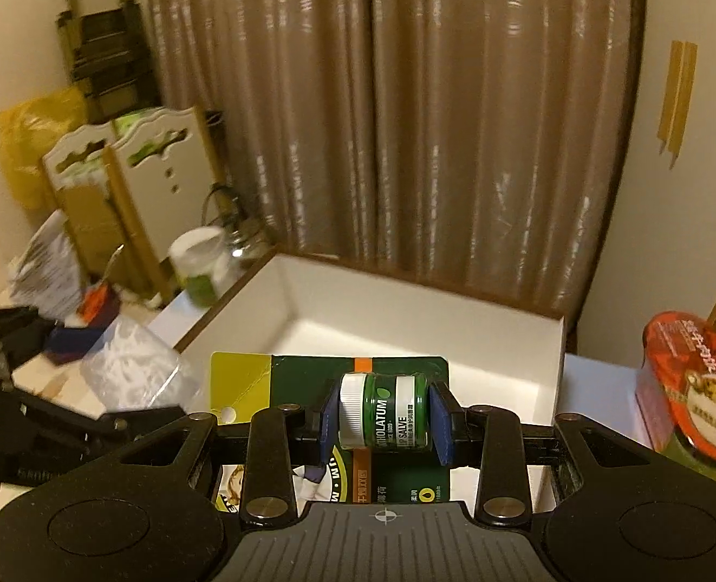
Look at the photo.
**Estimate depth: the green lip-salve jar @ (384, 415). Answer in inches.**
5.1 in

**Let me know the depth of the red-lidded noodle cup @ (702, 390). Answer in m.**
0.280 m

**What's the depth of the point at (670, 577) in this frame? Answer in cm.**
3.2 cm

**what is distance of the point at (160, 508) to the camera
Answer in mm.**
53 mm

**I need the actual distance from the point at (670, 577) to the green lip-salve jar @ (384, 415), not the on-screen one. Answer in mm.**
104 mm

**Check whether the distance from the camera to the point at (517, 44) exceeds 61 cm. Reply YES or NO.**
YES

